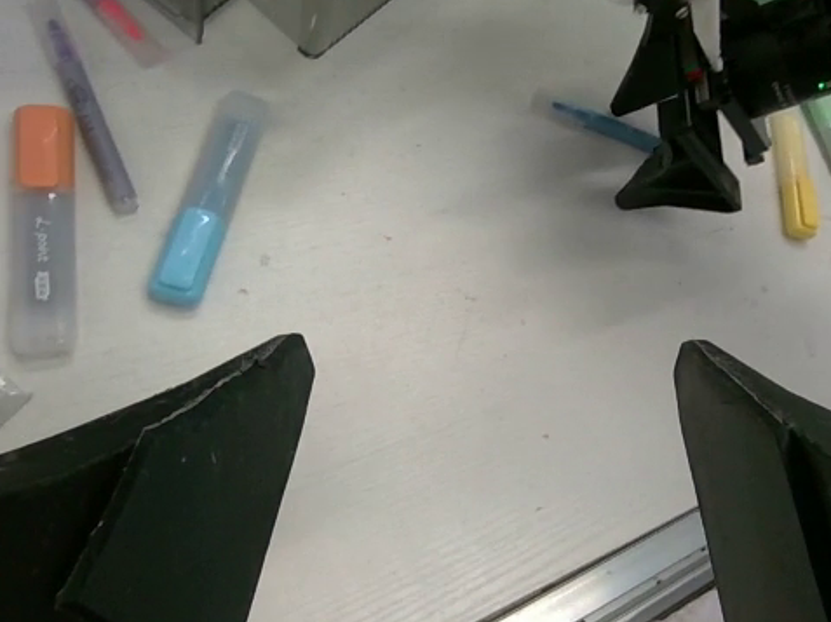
Making a two-panel strip of the orange marker at (42, 227) and the blue highlighter at (206, 201) arranged as they are in the photo, which panel goes on the right, the blue highlighter at (206, 201) or the orange marker at (42, 227)? the blue highlighter
Looking through the camera, which side of the orange marker at (42, 227) does the blue highlighter at (206, 201) sit on, right or left? right
